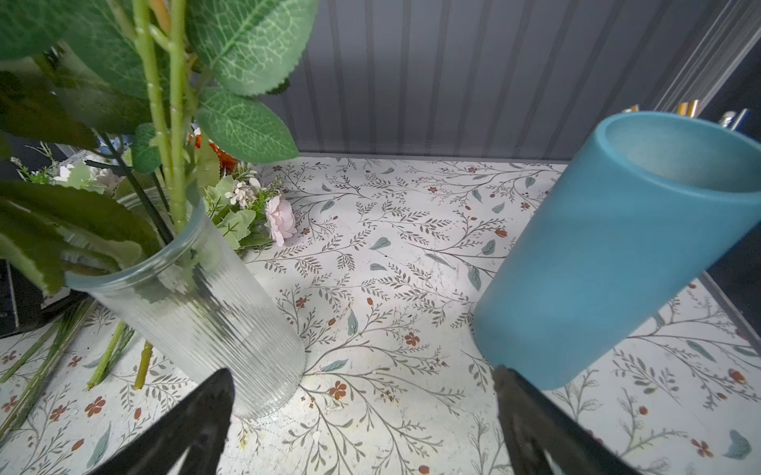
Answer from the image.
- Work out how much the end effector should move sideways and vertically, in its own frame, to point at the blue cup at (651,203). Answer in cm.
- 12.5 cm right, 4.6 cm up
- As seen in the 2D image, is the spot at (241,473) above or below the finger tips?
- below
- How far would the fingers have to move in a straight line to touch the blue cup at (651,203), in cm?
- 14.2 cm
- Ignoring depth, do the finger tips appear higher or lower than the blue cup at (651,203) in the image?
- lower
